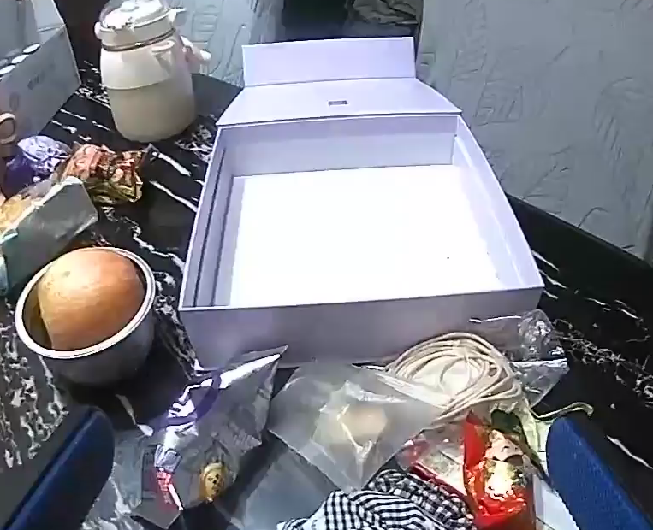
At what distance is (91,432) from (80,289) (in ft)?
0.742

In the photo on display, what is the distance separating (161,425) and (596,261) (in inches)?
13.98

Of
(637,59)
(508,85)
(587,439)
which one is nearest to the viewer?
(587,439)

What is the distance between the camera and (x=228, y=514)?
268 millimetres

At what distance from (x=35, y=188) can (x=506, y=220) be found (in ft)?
1.257

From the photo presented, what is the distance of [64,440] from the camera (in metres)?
0.085

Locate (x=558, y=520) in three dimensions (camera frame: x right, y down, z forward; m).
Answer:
(0.126, 0.140, 0.243)

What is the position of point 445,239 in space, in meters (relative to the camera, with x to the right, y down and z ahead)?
(0.097, -0.020, 0.419)

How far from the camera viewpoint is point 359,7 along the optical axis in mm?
2015

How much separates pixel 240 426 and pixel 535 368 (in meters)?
0.173

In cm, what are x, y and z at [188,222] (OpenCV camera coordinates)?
(-12.3, -3.8, 45.6)

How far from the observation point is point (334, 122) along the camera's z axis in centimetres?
46.3

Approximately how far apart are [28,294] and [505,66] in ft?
2.021

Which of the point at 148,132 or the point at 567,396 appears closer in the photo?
the point at 567,396

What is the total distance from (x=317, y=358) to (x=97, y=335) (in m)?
0.140

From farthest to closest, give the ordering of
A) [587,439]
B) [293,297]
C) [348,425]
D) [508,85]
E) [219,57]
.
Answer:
[219,57]
[508,85]
[293,297]
[348,425]
[587,439]

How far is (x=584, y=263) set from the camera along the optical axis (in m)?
0.399

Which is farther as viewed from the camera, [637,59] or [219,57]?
[219,57]

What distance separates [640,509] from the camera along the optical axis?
67 millimetres

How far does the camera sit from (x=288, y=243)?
1.383ft

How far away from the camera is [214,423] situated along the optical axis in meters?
0.271

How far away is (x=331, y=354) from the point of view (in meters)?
0.332
